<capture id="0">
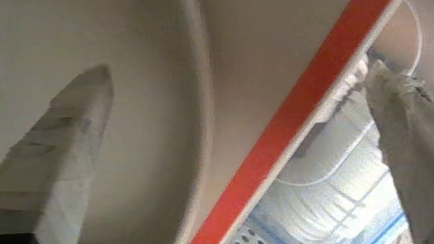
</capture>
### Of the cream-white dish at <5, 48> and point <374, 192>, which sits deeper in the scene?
point <374, 192>

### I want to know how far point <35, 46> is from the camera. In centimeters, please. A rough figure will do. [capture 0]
20cm

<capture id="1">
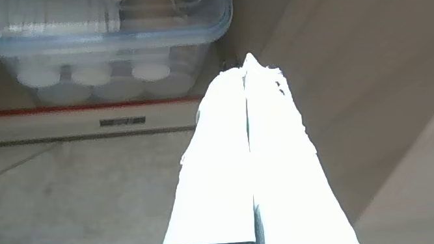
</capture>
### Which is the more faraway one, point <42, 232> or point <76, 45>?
point <42, 232>

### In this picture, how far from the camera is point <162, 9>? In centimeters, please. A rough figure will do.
53cm

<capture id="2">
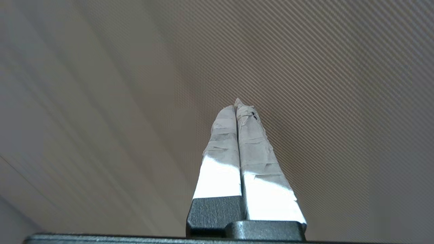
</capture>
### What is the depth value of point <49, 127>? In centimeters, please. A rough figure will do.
33cm

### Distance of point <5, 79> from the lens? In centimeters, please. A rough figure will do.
29cm

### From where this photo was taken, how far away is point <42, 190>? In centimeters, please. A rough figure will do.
52cm

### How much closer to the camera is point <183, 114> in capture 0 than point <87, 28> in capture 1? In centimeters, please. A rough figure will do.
31cm

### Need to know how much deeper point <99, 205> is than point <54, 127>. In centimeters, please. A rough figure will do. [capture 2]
12cm

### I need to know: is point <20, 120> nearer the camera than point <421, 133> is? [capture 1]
no

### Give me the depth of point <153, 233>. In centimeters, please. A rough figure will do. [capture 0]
18cm

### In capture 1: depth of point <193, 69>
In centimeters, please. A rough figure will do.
61cm

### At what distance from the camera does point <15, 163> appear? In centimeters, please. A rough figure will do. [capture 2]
48cm

